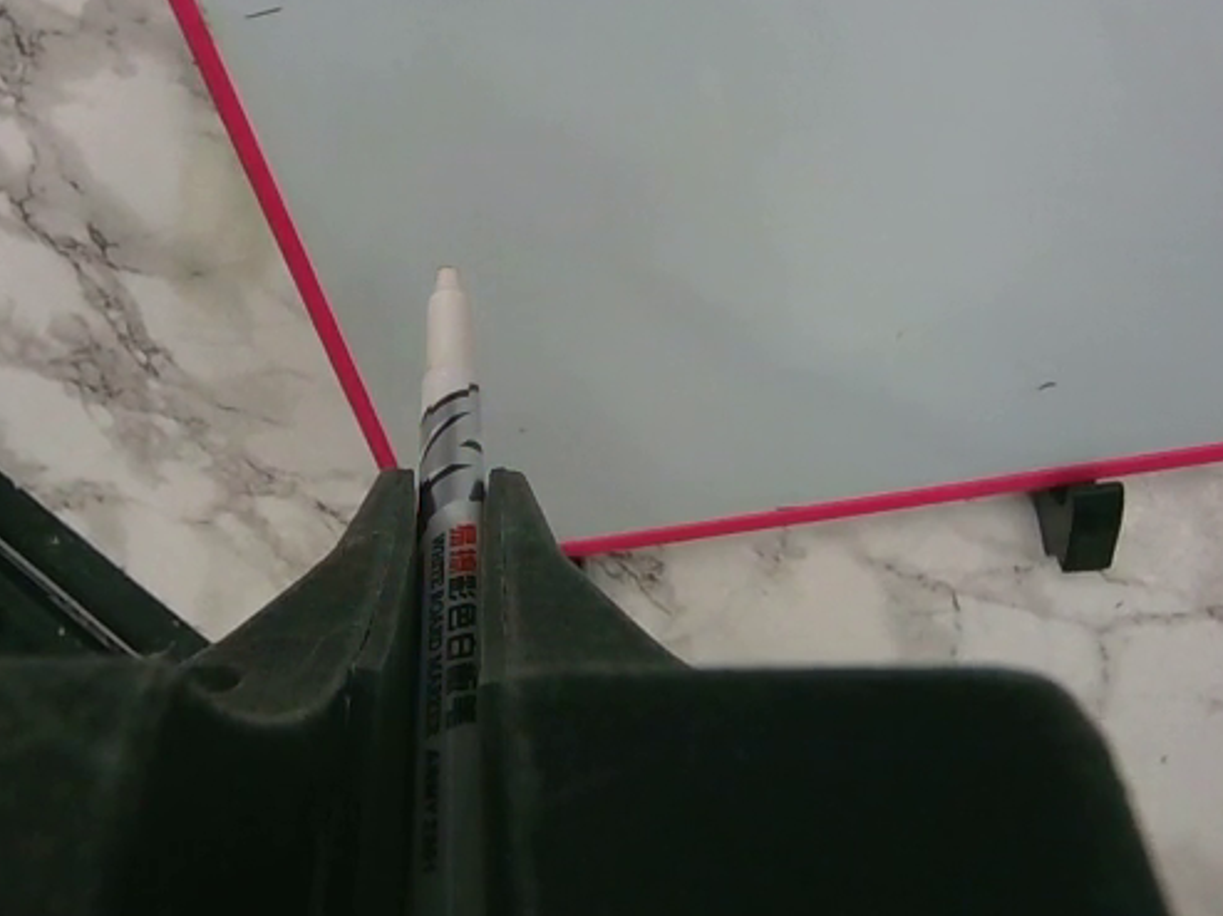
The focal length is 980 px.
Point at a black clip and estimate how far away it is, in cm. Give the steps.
Position in the image: (1077, 517)
Endpoints: (1040, 527), (1120, 527)
Apparent span = 1120 − 1040 = 80 px
Real span ≈ 2.2 cm
Depth = focal length × real span / apparent span = 980 × 2.2 / 80 = 26.9 cm
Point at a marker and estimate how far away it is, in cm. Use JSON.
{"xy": [450, 348], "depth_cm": 16.5}
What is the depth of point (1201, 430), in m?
0.26
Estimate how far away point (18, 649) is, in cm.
37.9
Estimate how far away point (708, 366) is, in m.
0.26
